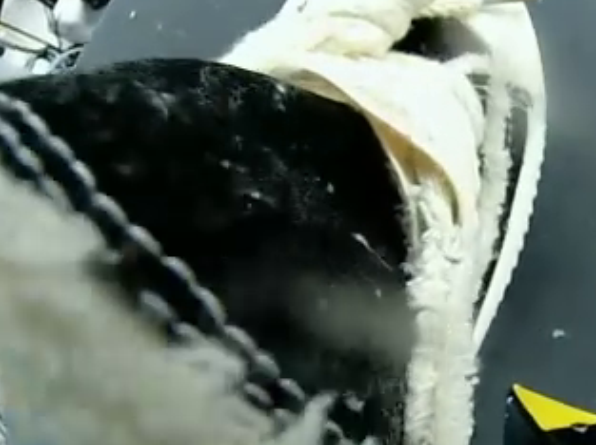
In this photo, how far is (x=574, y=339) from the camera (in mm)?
119

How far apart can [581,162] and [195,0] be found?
0.19m

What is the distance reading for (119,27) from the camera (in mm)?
196

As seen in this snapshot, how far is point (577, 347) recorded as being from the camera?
118mm

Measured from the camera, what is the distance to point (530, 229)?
12.7cm

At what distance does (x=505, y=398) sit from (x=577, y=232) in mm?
69

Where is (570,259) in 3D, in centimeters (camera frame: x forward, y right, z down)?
(12.1, 9.8, 1.3)

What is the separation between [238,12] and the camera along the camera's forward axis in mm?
171

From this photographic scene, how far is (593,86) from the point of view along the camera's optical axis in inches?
4.79

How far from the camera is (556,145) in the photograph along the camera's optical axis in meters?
0.12

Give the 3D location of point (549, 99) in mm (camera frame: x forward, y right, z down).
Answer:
(127, 92, -50)

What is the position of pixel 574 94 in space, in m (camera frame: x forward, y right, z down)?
(0.124, 0.103, -0.053)

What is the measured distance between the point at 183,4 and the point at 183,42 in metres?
0.03

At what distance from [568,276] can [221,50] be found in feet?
0.57

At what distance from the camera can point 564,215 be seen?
0.12 m

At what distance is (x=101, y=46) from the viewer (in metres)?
0.20
